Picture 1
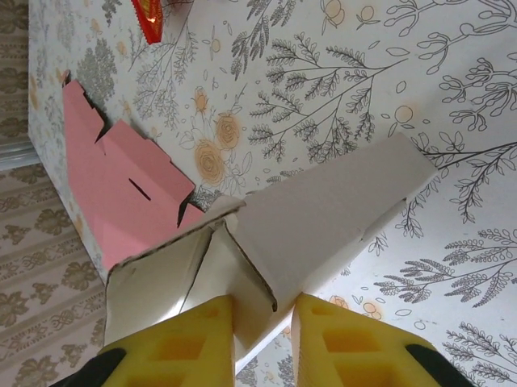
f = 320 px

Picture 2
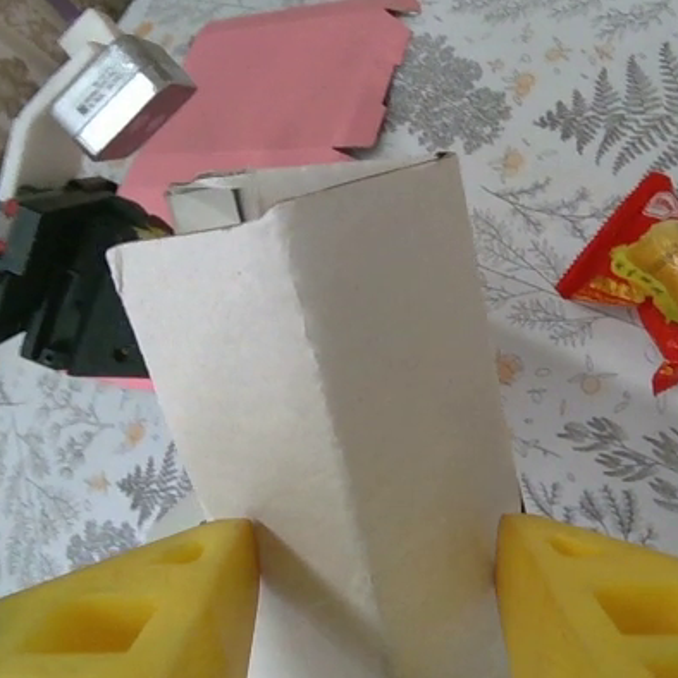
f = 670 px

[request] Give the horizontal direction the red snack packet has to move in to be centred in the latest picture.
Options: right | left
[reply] left
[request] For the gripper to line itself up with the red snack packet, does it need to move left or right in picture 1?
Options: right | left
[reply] left
